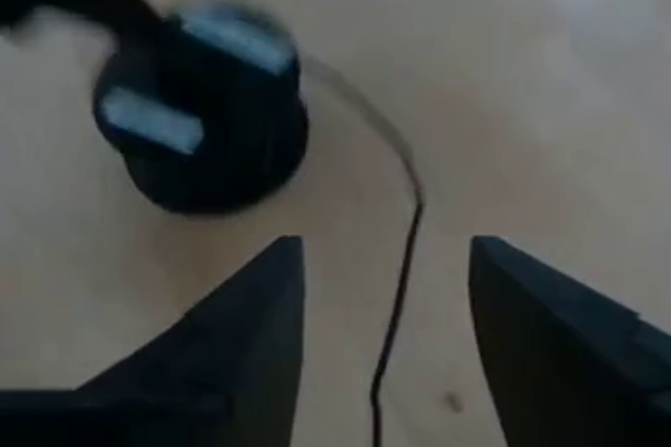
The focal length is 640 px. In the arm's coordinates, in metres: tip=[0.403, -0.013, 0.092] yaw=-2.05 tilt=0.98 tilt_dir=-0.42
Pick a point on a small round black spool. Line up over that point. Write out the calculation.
Small round black spool: pixel (197, 103)
Going straight down, the gripper lands at: (390, 396)
Offset right in the image: about -0.056 m
Offset up in the image: about 0.080 m
Image right, in the arm's axes = (cos(yaw), sin(yaw)) = (cos(-2.05), sin(-2.05)) = (-0.461, -0.887)
Image up, in the arm's axes = (-sin(yaw), cos(yaw)) = (0.887, -0.461)
Move = offset right * image right + offset up * image up = -0.056 * (-0.461, -0.887) + 0.080 * (0.887, -0.461) = (0.097, 0.013) m
Target = tip + move = (0.403, -0.013) + (0.097, 0.013) = (0.500, 0.000) m
Distance to move = sqrt(0.097^2 + 0.013^2) = 0.098 m
Already lined up (within 0.02 m)? 0.098 >= 0.02, so no
